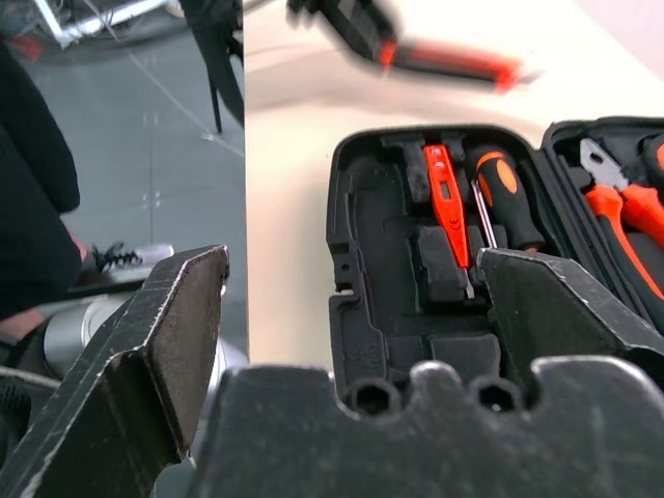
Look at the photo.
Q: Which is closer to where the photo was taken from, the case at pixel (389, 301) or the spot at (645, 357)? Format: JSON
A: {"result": "spot at (645, 357)"}
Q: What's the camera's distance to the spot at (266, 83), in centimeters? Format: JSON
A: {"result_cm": 40.0}
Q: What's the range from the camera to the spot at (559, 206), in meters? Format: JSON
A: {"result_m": 0.251}
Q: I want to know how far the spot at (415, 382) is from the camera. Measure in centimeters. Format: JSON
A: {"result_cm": 5.1}
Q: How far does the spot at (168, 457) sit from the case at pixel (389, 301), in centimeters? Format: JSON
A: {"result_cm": 18.3}
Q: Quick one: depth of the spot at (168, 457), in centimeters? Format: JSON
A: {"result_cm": 6.6}
